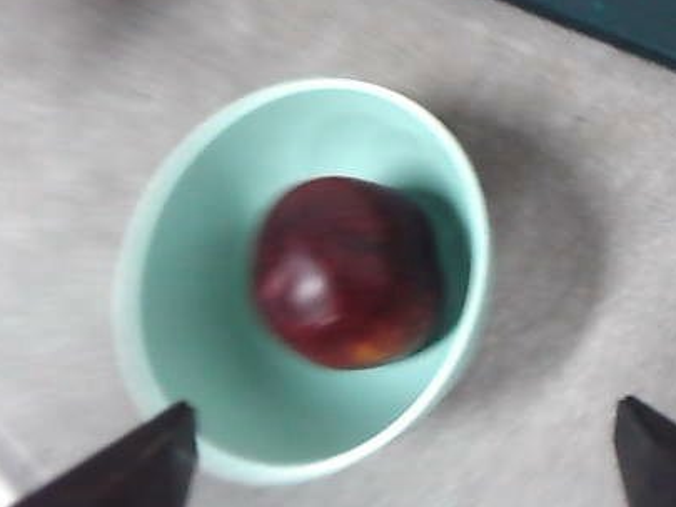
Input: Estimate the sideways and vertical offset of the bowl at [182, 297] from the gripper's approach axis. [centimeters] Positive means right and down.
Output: [-7.5, 3.6]
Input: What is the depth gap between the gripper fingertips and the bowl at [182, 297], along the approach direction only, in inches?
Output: 4.9
